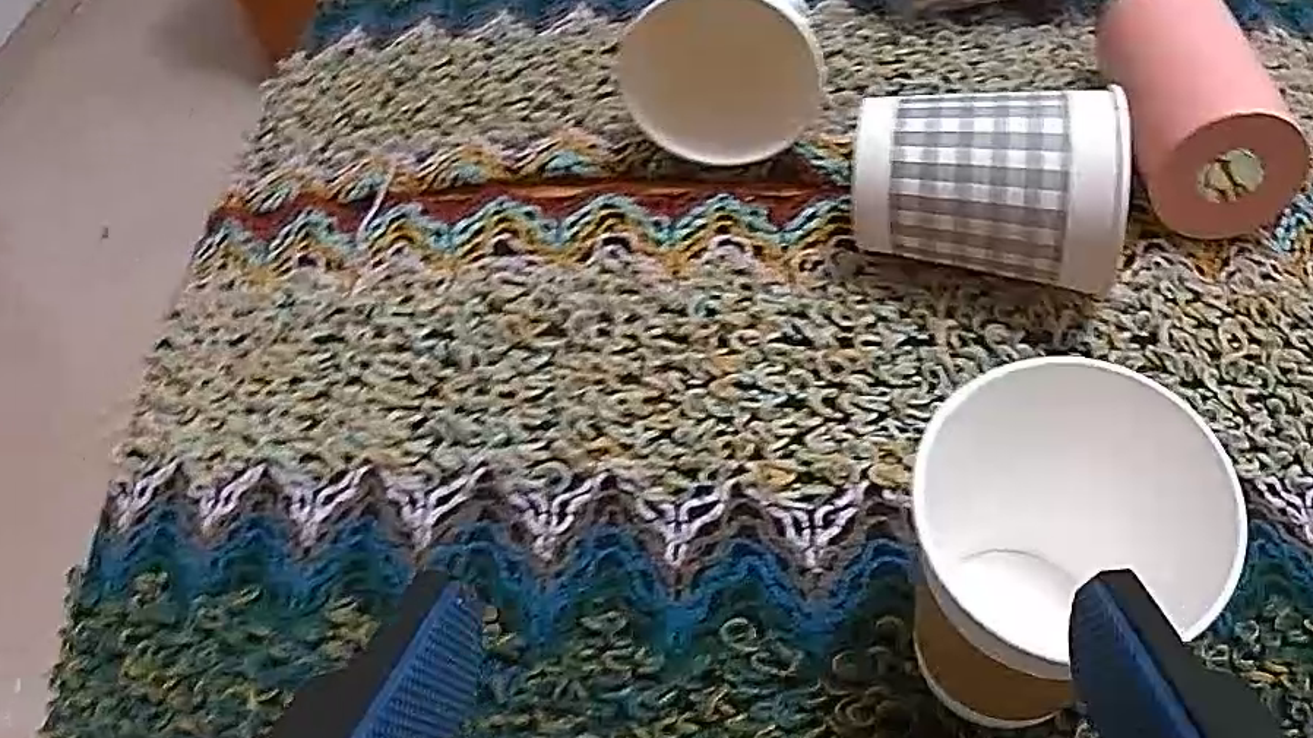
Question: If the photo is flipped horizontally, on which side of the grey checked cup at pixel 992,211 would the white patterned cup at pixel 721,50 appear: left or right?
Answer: right

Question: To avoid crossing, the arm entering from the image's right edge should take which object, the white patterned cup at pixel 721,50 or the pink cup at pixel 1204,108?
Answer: the pink cup

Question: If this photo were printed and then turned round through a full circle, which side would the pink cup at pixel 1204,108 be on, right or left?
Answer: right

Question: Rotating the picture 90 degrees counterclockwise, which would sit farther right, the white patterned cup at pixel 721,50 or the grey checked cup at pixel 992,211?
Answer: the grey checked cup

